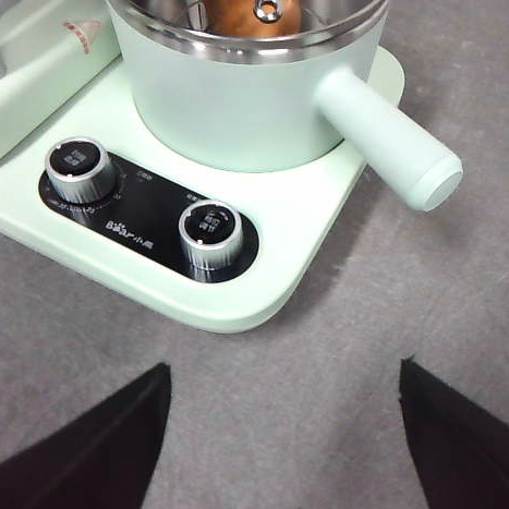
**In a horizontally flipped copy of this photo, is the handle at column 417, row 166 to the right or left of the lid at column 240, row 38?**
left

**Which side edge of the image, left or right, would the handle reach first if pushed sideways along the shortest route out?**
right

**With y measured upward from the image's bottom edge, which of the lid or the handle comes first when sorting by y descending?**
the lid

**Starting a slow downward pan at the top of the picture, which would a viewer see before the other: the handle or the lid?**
the lid

